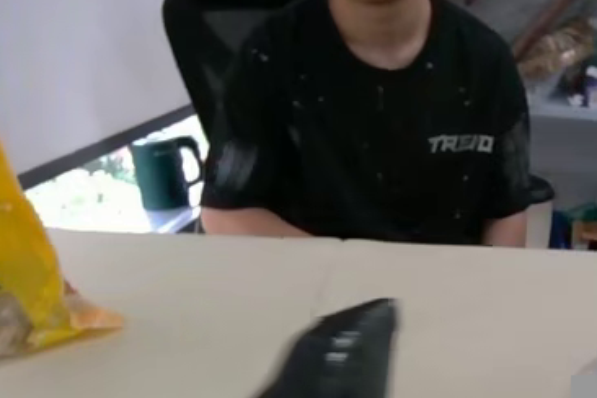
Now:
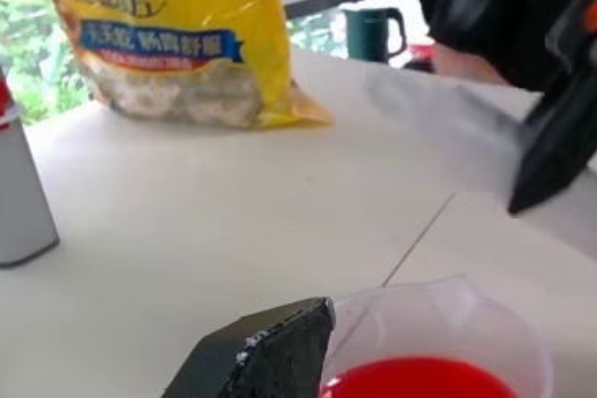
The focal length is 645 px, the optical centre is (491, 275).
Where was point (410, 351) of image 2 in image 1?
out of view
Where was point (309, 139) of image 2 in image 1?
[97, 353]
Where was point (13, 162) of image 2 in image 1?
out of view
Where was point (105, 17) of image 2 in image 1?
out of view
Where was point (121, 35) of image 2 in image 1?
out of view
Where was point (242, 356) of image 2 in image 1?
on the gripper
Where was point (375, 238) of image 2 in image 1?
out of view
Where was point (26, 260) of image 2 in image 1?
out of view
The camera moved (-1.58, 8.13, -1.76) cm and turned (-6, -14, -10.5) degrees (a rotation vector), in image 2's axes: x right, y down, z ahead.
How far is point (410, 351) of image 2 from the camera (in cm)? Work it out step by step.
In image 1: out of view, so can't triangulate
Depth ≈ 25.7 cm
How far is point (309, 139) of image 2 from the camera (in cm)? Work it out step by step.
In image 1: (97, 353)
Lens distortion: too large to triangulate
Depth ≈ 56.7 cm
